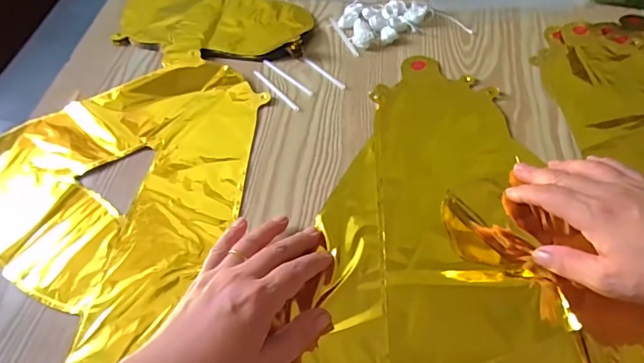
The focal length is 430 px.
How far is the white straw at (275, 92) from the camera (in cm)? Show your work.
Edges: (253, 71), (299, 111)
True size ~ 6.6 cm
Size in pixels = sqrt((299 - 253)**2 + (111 - 71)**2) = 61 px
Depth = focal length * true size / size in pixels = 430 * 6.6 / 61 = 46.5 cm
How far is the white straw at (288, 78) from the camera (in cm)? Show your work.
Edges: (263, 60), (312, 95)
True size ~ 6.7 cm
Size in pixels = sqrt((312 - 263)**2 + (95 - 60)**2) = 60 px
Depth = focal length * true size / size in pixels = 430 * 6.7 / 60 = 48.0 cm
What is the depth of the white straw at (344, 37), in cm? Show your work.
Edges: (330, 17), (358, 56)
True size ~ 5.8 cm
Size in pixels = sqrt((358 - 330)**2 + (56 - 17)**2) = 48 px
Depth = focal length * true size / size in pixels = 430 * 5.8 / 48 = 52.0 cm
